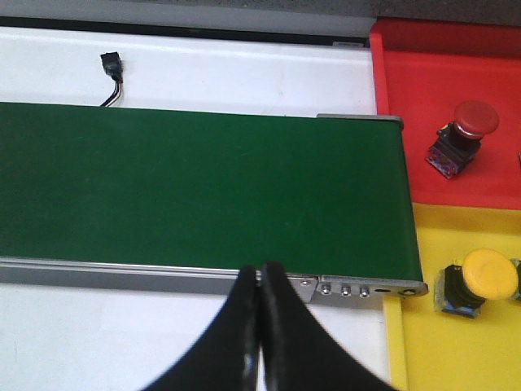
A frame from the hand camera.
From the fingertips, the nearer of the yellow tray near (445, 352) and the small black connector near (111, 61) is the yellow tray.
To grasp the red button near (476, 117), the jaws have to slide right.
The yellow mushroom-cap button near (489, 273) is positioned to the gripper's right.
In the pointing direction, the distance still to close between the jaws and the red button near (476, 117) is 25.6 centimetres.
The yellow mushroom-cap button near (489, 273) lies ahead of the gripper tips, along the gripper axis, by 15.1 centimetres.
